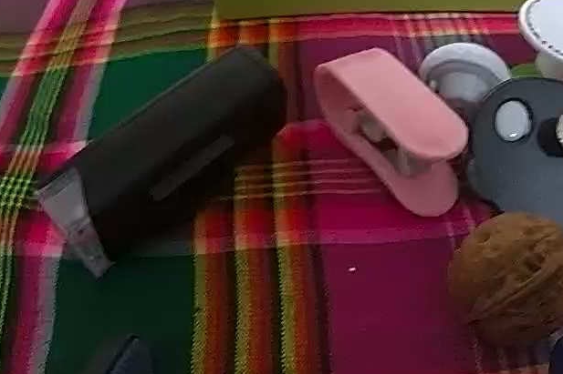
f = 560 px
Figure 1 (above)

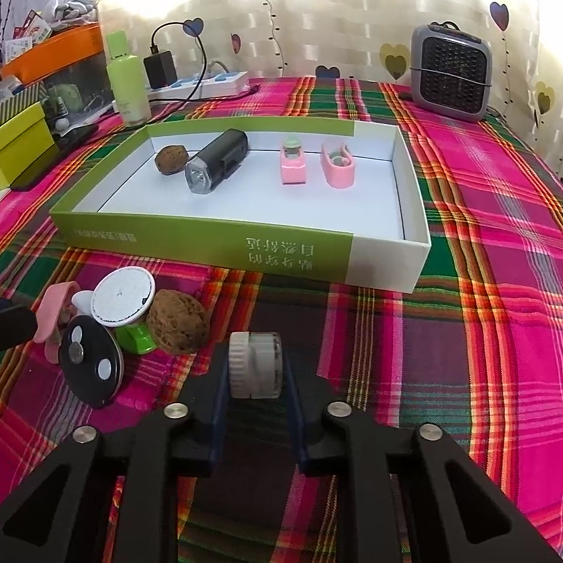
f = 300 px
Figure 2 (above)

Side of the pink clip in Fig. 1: right.
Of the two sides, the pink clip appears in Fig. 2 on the left.
